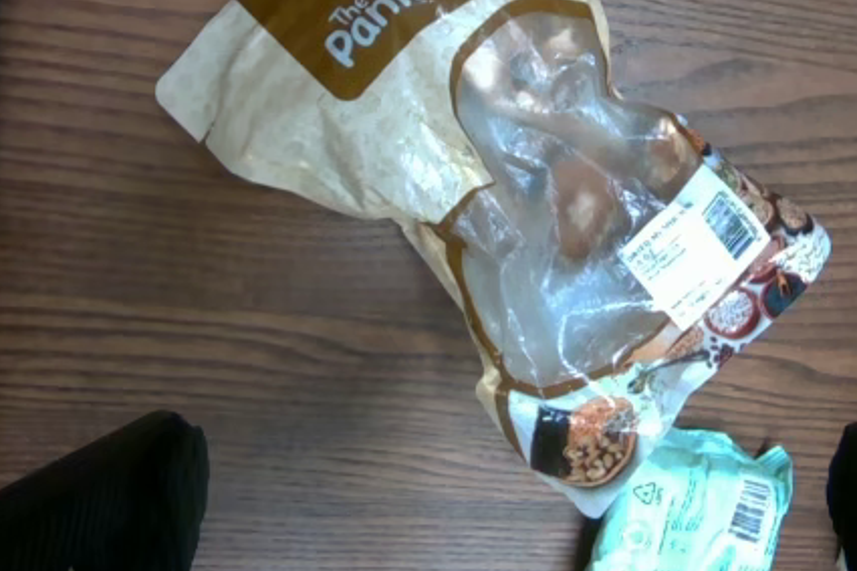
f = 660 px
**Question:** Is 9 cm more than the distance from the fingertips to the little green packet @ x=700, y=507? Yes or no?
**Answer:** No

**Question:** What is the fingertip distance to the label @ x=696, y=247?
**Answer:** 15.4 cm

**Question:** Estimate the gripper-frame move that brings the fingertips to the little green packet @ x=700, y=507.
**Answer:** 7.5 cm to the right; 14.4 cm down; 11.1 cm forward

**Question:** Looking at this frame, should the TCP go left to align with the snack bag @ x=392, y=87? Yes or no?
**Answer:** Yes

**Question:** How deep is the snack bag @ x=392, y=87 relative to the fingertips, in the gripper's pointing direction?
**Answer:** 12.6 cm

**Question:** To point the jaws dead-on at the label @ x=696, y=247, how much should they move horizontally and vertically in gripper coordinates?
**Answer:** 6.6 cm to the right; 3.9 cm down

